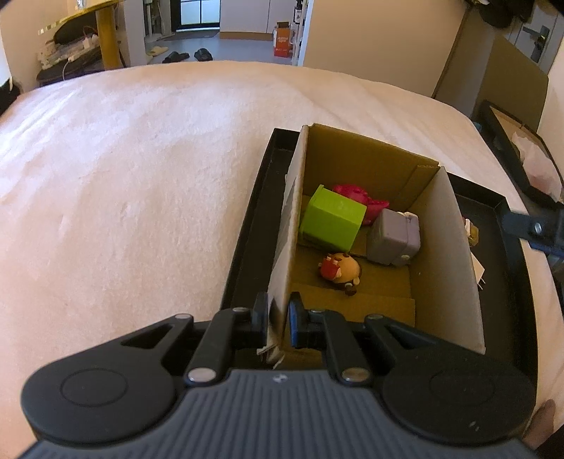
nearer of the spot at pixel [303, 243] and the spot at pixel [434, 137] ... the spot at pixel [303, 243]
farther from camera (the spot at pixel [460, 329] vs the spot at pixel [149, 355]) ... the spot at pixel [460, 329]
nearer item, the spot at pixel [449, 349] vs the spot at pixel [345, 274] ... the spot at pixel [449, 349]
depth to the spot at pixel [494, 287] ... 25.4 cm
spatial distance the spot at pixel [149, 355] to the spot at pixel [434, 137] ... 56.8 cm
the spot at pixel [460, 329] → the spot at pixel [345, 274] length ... 10.5 cm
